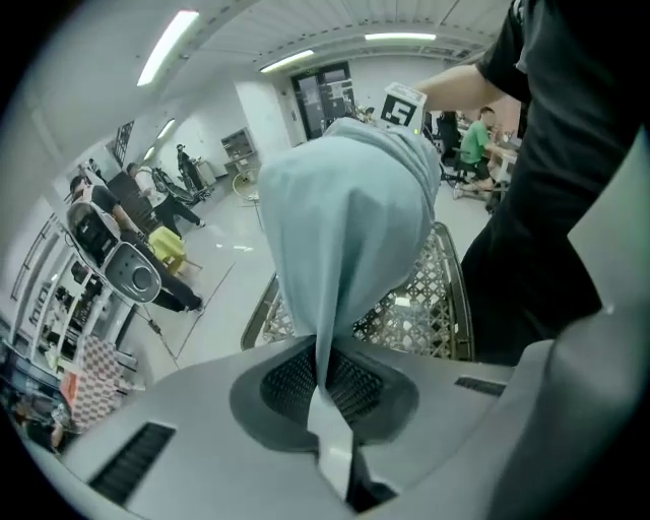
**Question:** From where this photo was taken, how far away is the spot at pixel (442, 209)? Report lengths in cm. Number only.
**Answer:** 161.2

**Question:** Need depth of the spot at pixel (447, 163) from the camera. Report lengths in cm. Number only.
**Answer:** 155.7

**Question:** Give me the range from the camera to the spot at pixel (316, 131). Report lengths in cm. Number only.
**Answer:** 441.4

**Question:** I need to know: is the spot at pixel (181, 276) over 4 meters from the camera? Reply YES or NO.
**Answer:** NO.

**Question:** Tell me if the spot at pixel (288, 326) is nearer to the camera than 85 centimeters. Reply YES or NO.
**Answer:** YES.

